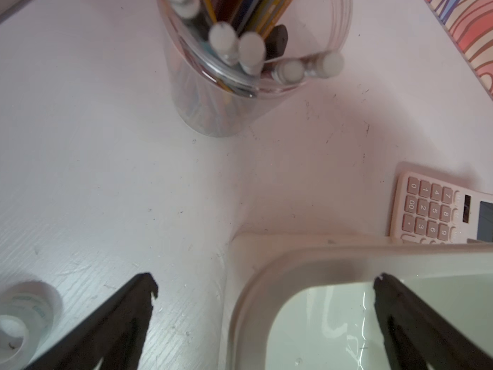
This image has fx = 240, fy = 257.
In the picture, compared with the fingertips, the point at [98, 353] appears lower.
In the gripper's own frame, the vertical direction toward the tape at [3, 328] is down.
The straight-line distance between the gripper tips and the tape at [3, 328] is 216 mm.
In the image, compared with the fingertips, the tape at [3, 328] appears lower.
